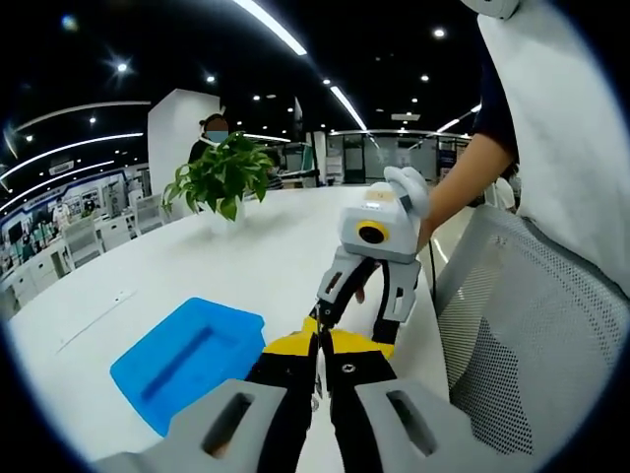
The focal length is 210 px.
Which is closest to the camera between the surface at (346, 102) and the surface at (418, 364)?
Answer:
That's the surface at (418, 364).
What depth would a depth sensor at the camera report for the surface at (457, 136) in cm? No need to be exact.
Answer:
456 cm.
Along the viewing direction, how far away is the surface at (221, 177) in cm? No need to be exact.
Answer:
Approximately 51 cm.
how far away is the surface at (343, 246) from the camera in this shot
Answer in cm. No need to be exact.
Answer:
About 23 cm from the camera.
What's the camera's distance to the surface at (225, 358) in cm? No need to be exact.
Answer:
Its depth is about 20 cm.
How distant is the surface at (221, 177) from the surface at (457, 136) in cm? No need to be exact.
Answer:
653 cm or so.
